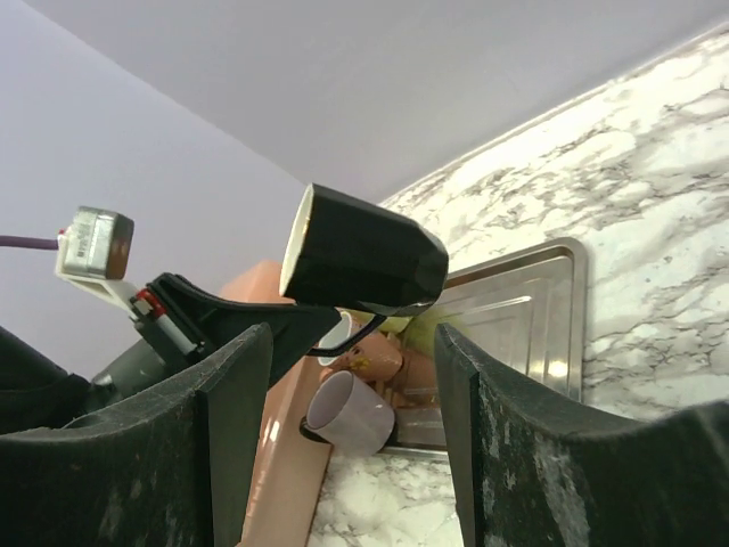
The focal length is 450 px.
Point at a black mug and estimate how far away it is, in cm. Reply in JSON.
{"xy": [358, 255], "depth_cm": 29.1}
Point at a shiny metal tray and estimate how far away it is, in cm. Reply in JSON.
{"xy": [517, 302], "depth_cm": 53.4}
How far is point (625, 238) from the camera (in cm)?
46.0
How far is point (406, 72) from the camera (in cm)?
69.8
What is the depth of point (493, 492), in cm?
7.9
